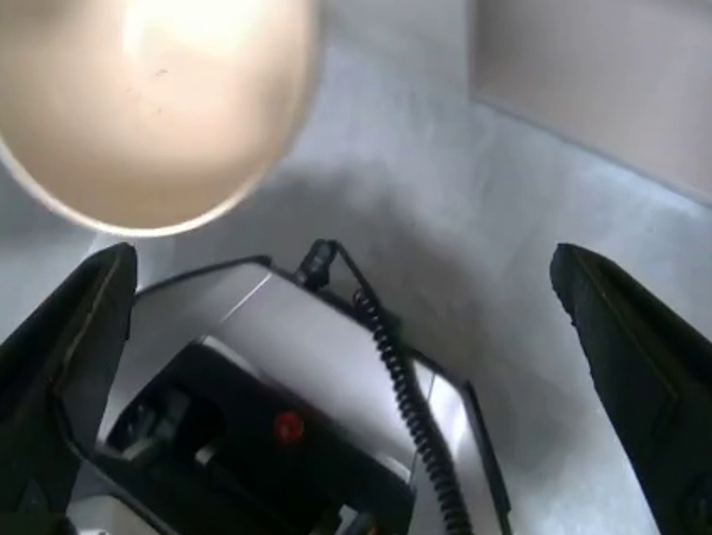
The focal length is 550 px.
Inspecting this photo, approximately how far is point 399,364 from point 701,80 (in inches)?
15.97

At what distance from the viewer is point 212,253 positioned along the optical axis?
80.8 cm

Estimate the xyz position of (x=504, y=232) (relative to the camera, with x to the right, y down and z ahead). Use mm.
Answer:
(187, -44, 723)

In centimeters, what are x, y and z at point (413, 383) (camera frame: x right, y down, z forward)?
(4.9, 10.2, 49.2)

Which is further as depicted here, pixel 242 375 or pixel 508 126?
pixel 508 126

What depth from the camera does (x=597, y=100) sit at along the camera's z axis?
57.9 cm

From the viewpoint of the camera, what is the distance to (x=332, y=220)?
771 mm

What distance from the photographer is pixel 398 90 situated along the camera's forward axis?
29.85 inches

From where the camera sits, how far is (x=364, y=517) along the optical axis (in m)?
0.51

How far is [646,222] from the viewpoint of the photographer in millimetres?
690

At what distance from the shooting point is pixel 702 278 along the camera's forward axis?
675 mm

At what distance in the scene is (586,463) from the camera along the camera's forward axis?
68.5 cm

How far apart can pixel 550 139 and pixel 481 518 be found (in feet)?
1.52

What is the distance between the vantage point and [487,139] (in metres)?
0.73

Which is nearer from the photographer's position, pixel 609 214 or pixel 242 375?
pixel 242 375

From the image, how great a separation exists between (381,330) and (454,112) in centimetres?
36.9

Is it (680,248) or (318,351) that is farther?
(680,248)

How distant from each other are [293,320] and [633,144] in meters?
0.38

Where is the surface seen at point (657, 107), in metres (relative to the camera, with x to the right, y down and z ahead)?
(0.294, -0.158, 0.571)

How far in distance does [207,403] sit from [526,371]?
0.40m

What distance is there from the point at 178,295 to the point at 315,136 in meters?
0.33
